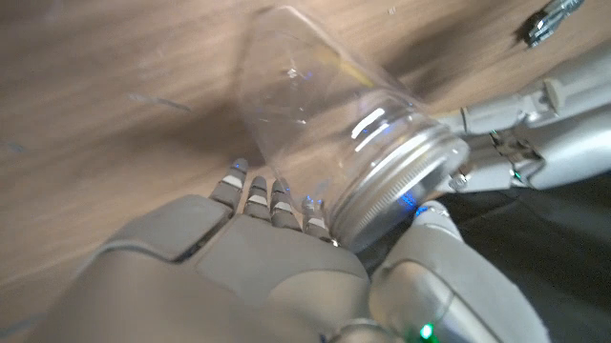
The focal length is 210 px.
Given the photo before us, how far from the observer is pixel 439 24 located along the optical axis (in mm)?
221

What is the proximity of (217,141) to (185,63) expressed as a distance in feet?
0.24

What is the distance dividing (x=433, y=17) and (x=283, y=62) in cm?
16.9

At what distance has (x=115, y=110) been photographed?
0.16m

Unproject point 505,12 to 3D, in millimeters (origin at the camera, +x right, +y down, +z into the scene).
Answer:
(235, -175, 244)

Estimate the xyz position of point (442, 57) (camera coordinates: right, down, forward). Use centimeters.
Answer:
(17.2, -13.5, 25.9)

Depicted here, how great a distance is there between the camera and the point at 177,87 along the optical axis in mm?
162

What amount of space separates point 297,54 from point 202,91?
0.266 ft

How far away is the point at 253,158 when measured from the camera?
0.820 ft

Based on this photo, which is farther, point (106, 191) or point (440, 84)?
point (440, 84)

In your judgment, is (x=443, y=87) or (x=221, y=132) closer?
(x=221, y=132)

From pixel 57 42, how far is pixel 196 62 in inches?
2.78

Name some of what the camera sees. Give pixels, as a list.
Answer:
- shiny threaded lid [401, 186]
- smooth jar [315, 105]

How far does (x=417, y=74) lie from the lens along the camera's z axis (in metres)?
0.27

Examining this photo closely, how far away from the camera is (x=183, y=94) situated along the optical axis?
6.60 inches

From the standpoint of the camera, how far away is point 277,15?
155mm

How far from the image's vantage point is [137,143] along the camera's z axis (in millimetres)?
180
